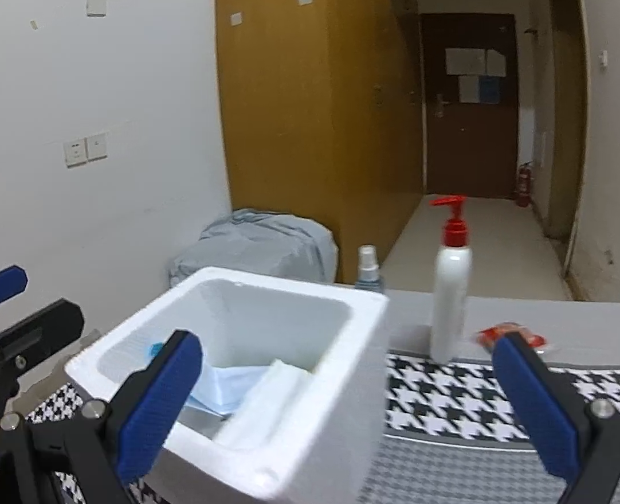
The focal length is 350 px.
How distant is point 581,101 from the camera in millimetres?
1727

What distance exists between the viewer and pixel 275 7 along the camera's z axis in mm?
1262

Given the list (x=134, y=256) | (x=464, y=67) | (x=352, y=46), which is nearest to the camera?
(x=134, y=256)

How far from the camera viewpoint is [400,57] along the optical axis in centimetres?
234.9

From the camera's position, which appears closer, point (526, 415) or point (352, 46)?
point (526, 415)

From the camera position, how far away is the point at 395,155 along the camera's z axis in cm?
242.7

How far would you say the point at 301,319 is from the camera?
0.280 meters

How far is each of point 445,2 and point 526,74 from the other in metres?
1.167

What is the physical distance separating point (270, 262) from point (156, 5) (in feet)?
3.860

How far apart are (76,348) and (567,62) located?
3292 millimetres

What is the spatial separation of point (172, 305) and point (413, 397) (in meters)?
0.267

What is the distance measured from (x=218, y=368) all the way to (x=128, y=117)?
1179 millimetres

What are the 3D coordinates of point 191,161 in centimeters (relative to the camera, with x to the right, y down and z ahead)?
(-53.8, -39.7, 148.0)

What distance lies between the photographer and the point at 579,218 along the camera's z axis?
163.3cm

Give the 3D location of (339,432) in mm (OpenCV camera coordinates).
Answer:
(14, 102, 179)

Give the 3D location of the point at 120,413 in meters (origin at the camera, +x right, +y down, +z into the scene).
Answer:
(-0.048, 0.040, 0.072)

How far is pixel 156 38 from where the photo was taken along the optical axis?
113.8cm

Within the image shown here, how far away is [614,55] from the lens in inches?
36.09

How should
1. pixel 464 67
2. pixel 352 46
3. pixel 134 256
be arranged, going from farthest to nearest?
pixel 464 67
pixel 352 46
pixel 134 256

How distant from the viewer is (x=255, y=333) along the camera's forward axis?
1.035ft

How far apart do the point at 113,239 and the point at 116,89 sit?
54.8 centimetres

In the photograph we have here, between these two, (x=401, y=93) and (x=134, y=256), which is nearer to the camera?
(x=134, y=256)

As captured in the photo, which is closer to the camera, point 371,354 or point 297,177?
point 371,354
